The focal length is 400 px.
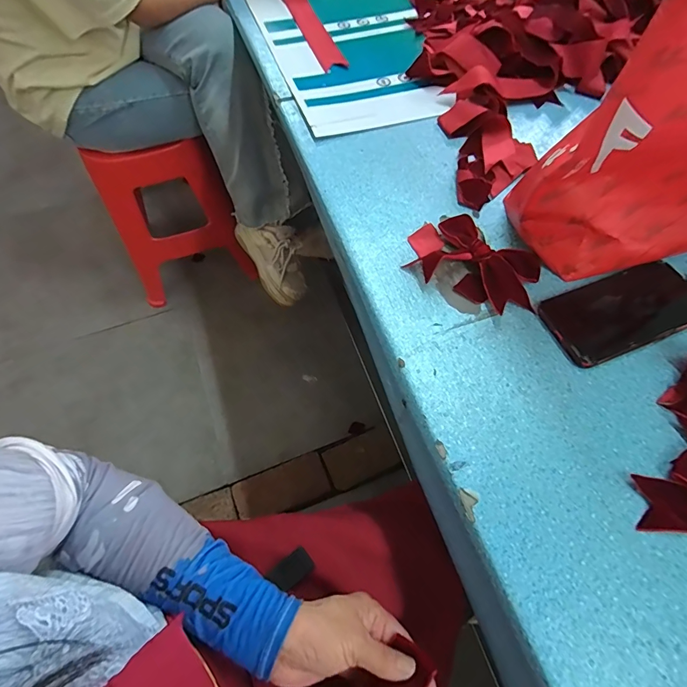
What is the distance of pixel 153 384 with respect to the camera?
114.8 cm

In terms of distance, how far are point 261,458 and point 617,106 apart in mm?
993

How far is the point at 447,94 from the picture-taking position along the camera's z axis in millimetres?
558

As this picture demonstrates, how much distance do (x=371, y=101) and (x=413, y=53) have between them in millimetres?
138

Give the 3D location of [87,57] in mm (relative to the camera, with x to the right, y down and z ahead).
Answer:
(-477, -533, 753)

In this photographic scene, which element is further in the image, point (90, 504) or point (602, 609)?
point (90, 504)

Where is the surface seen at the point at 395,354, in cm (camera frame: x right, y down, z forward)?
(4.9, 1.0, 38.1)

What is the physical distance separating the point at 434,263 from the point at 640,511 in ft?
0.88

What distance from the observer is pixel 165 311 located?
4.115 feet

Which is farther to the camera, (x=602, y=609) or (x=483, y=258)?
(x=483, y=258)

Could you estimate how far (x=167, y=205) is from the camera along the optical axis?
56.24 inches

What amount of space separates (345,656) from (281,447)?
2.622 feet

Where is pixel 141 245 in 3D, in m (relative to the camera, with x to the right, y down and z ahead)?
(-0.543, -0.264, 1.085)

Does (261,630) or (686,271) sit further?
(686,271)

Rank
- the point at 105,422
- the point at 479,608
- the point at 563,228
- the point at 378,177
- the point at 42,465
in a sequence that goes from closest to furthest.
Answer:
the point at 42,465 → the point at 479,608 → the point at 563,228 → the point at 378,177 → the point at 105,422

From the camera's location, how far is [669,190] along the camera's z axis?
364 millimetres

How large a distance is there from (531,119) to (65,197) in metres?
1.69

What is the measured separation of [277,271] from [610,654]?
2.881 ft

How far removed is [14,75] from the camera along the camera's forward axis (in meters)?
0.75

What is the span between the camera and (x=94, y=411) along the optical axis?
3.668 feet

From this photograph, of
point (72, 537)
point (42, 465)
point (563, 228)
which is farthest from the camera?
point (563, 228)

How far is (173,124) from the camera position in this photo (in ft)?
2.84

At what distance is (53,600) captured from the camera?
0.698 feet
